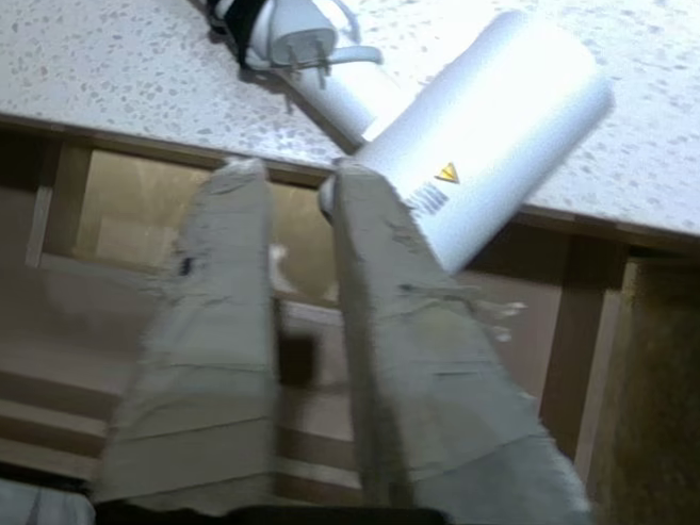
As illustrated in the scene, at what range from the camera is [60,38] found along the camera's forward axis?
1.127ft

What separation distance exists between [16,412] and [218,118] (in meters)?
0.67

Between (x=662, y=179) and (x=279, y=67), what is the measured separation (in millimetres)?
215

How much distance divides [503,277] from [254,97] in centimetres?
61.5

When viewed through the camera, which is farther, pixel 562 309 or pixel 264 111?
pixel 562 309

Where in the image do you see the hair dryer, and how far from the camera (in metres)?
(493, 122), 0.334 metres

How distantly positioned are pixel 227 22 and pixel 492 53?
13.1cm

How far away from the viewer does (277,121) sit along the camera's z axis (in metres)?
0.35

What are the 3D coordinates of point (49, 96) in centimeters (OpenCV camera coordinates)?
(-15.9, -8.8, 34.2)

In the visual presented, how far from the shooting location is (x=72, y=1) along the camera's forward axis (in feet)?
1.13

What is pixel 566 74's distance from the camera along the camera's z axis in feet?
1.13

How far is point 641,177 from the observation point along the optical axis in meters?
0.40

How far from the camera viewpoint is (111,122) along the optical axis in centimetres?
34.5

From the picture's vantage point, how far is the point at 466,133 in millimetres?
330

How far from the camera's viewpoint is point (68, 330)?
849 mm

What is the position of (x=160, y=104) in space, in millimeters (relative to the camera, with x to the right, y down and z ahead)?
(-99, -83, 348)

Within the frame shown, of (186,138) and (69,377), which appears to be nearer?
(186,138)
